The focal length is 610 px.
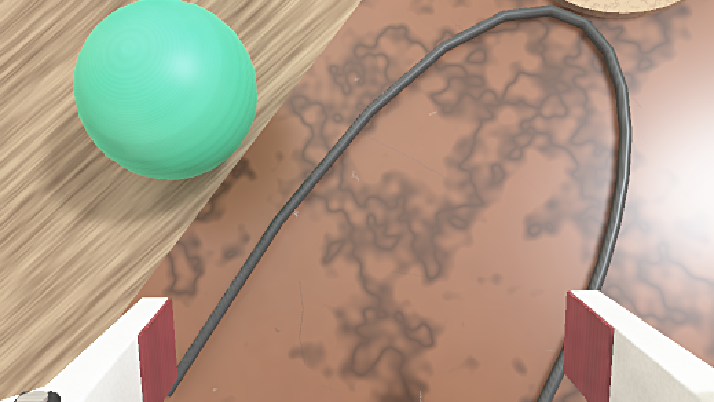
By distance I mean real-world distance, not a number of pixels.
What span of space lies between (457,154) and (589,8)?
7.8 cm

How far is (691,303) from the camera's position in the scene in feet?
0.726

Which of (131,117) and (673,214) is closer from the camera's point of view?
(131,117)

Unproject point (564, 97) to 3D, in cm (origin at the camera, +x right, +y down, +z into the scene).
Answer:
(8.2, -4.1, 24.5)

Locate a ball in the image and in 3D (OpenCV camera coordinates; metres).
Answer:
(165, 88), at (-0.062, -0.037, 0.196)

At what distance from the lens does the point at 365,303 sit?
234 millimetres

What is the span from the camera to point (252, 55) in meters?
0.266

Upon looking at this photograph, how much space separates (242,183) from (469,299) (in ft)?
0.335

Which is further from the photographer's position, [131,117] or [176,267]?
[176,267]

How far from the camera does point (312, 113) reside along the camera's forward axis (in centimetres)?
25.6

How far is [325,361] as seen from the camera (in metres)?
0.230

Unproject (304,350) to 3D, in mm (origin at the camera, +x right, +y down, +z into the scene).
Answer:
(-20, 57, 232)

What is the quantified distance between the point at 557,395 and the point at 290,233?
11.5 cm

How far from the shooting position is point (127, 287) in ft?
0.810

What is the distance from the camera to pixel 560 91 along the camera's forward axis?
9.68 inches

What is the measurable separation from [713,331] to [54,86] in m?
0.286

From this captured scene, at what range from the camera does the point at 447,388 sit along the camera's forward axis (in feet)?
0.732
